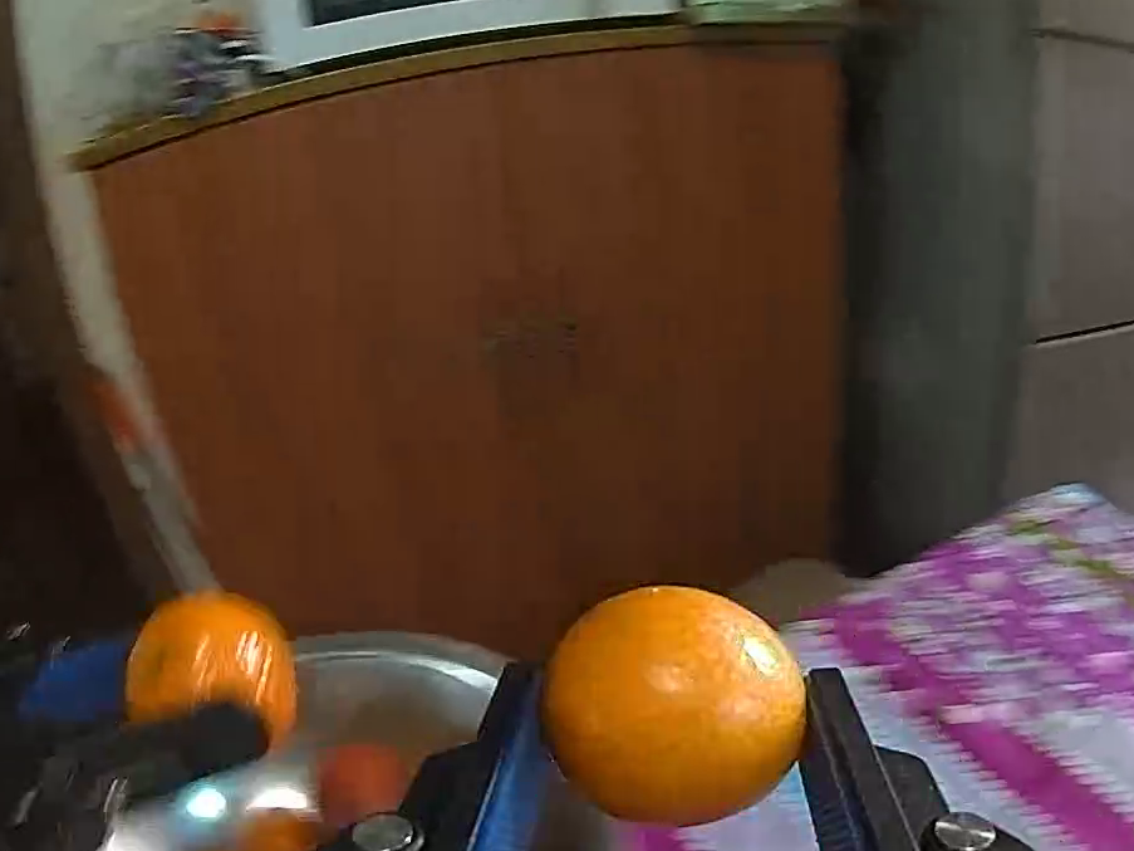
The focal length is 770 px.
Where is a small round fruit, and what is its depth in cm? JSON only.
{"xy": [675, 697], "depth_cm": 10.2}
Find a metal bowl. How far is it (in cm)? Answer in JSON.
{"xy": [416, 697], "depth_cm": 39.0}
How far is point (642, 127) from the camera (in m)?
0.74
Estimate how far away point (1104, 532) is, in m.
0.56
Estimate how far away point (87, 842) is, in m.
0.10
